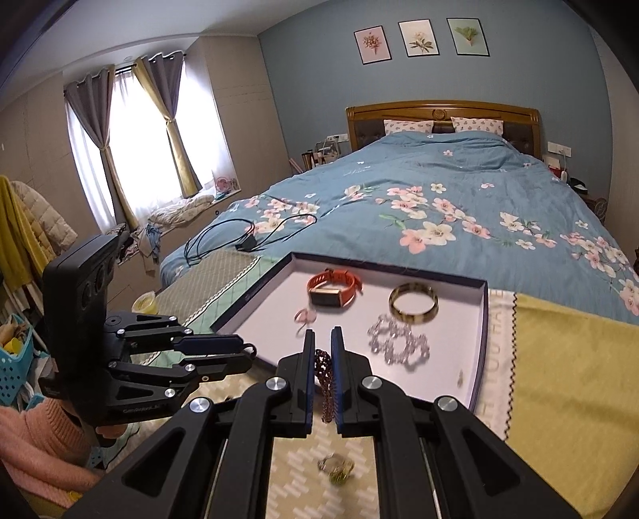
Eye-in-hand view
How far away from the viewer does point column 459, row 199 sit? [centimeters] Just the number.
73

How far away from the viewer does point column 415, row 325 sit? [centimeters] Just the number.
26

How far away from the viewer does point column 175, row 197 sit? [centimeters] Just the number.
220

How far away from the viewer does point column 293, row 110 sit? [centimeters] Just the number.
239

How far away from the viewer does point column 149, row 349 sit? [centimeters] Just the number.
17

